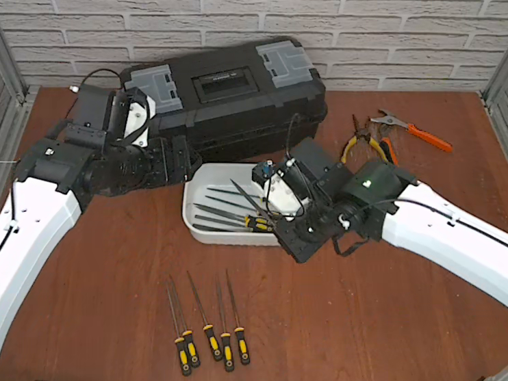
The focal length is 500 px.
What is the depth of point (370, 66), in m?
1.211
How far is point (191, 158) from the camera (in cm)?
69.1
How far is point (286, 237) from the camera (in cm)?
69.7
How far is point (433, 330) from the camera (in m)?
0.863
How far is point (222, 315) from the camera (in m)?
0.877
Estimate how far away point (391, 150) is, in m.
1.104
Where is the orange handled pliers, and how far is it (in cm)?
(385, 120), 116.1 cm
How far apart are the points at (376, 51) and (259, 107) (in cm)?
38.7
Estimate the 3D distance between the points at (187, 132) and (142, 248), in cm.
24.4
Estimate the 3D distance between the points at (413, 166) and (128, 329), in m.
0.682
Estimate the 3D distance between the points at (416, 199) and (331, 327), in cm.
43.2
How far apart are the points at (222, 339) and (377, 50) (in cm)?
74.4
